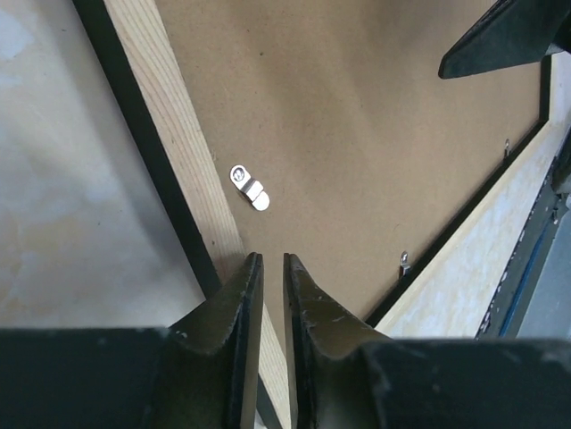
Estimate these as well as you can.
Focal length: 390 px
Tell me how much farther the gripper must advance to line up with the small metal clip at column 247, row 185. Round it.
3 cm
Work out how far left or right the small metal clip at column 247, row 185 is from the claw. Round it.
left 1 cm
